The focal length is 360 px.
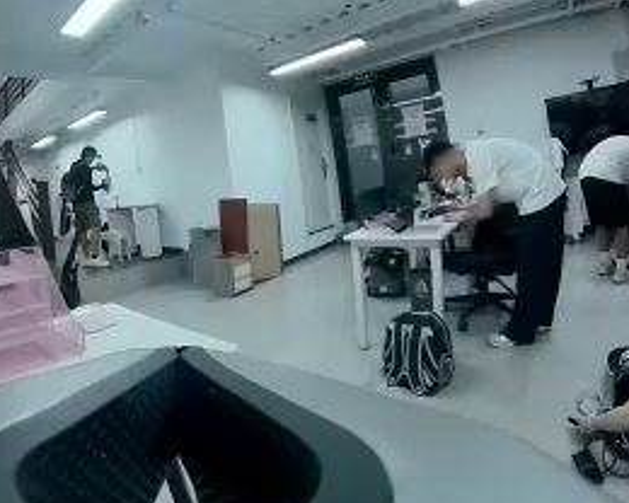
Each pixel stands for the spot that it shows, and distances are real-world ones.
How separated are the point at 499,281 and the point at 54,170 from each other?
20.592ft

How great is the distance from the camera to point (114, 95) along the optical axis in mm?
4518

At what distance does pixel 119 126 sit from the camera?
15.598 ft

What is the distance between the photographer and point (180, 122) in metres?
4.194

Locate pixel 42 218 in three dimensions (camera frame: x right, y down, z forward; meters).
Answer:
(-3.942, -0.338, 4.403)

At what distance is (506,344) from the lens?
2333 mm

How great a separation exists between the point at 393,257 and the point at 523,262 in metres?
1.292

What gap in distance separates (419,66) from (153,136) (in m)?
3.932

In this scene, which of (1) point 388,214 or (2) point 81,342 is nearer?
(2) point 81,342

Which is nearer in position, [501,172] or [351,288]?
[501,172]

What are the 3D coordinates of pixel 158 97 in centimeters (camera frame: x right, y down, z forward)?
(-201.3, -204.5, 428.7)

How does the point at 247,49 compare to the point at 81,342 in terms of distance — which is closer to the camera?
the point at 81,342

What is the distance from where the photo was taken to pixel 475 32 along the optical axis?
164.72 inches

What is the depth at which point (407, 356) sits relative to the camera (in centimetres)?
197.6

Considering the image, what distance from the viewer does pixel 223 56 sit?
3841mm

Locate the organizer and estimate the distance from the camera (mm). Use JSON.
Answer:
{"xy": [3, 320], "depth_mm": 696}

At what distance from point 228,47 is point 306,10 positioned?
1097 millimetres

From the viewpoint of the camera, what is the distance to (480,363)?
2229mm
